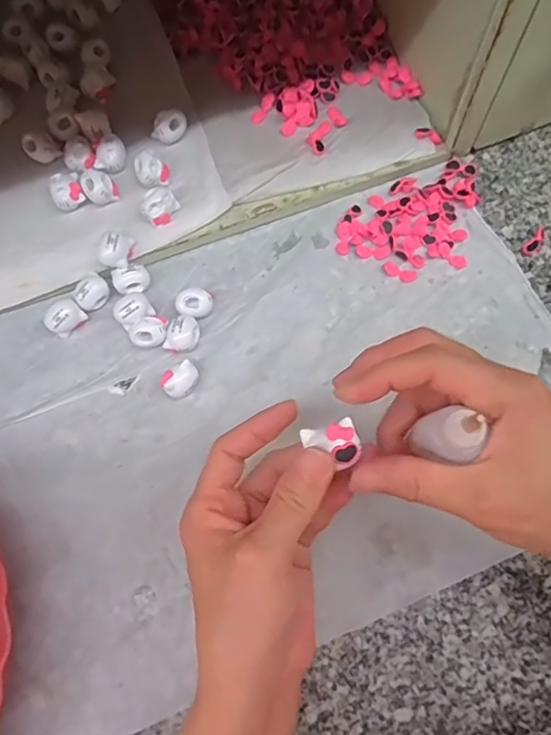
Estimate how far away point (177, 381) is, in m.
0.350
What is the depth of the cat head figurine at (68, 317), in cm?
37.8
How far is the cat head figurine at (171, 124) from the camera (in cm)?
39.7
